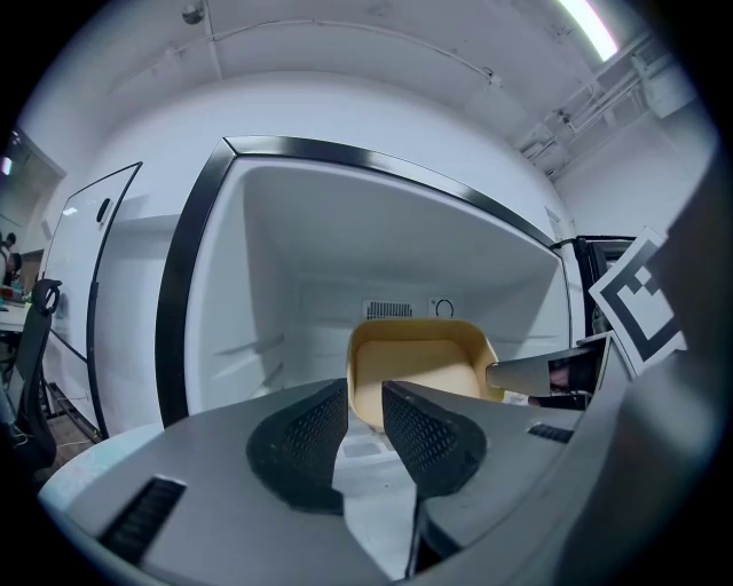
- further back: the point at (464, 226) or the point at (269, 199): point at (464, 226)
- far object the point at (220, 235) vs the point at (381, 191): point at (381, 191)
- nearer item, the point at (447, 274) vs the point at (447, 180): point at (447, 180)
- distance camera to the point at (510, 299) (cm): 25.1
- distance from the point at (464, 226) to the point at (220, 235) (cm): 17.2
